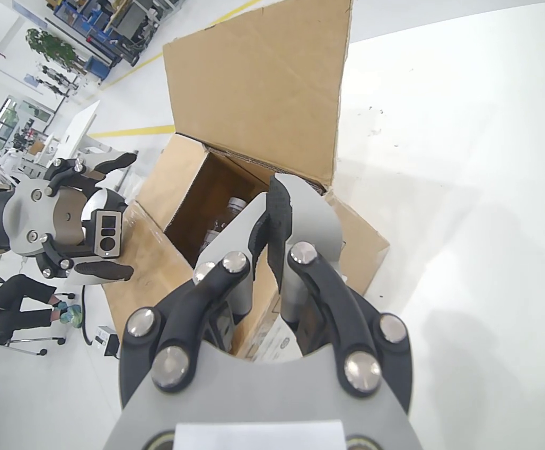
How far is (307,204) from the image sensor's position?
9.7 cm

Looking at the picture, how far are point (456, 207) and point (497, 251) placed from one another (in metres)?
0.06

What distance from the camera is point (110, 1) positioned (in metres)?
3.55

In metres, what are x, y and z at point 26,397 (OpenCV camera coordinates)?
(-2.167, 1.542, 2.191)

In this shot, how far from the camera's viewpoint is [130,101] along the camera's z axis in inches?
136.64

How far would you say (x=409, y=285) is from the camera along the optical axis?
273 mm

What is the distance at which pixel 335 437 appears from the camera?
0.166 ft

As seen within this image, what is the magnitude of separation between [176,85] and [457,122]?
360mm

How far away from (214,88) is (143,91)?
3.94 metres

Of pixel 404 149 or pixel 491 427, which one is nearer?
pixel 491 427

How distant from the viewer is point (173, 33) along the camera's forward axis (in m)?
3.44

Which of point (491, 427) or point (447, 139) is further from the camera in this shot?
point (447, 139)

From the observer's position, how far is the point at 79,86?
4.91 metres

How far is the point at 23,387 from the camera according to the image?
2303 millimetres

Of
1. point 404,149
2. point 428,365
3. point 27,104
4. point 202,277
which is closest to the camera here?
point 202,277

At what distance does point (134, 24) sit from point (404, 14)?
4.82 metres

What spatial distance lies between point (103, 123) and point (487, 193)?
4909 millimetres

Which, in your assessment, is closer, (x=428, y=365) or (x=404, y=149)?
(x=428, y=365)

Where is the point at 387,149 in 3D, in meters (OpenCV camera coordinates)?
(0.155, -0.101, 0.328)

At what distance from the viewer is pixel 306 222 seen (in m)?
0.10

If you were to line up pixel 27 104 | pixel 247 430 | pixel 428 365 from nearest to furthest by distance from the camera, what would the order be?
pixel 247 430 < pixel 428 365 < pixel 27 104

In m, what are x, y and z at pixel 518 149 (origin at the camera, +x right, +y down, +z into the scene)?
(0.257, -0.076, 0.237)

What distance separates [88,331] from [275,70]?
92.95 inches
